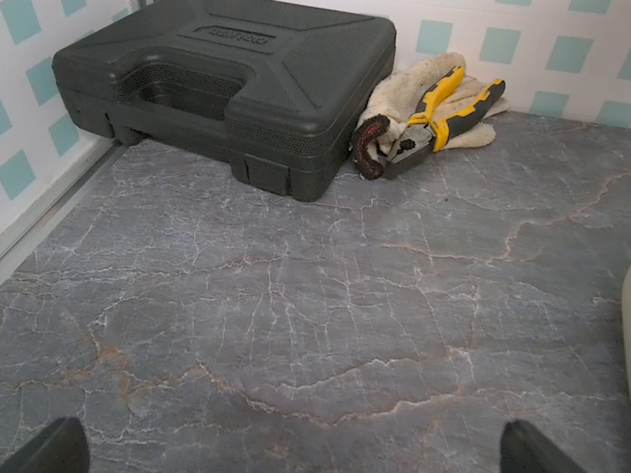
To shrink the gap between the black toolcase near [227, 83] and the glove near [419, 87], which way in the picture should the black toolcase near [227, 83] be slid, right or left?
Right.

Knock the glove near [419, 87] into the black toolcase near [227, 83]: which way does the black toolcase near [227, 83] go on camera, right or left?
Left.

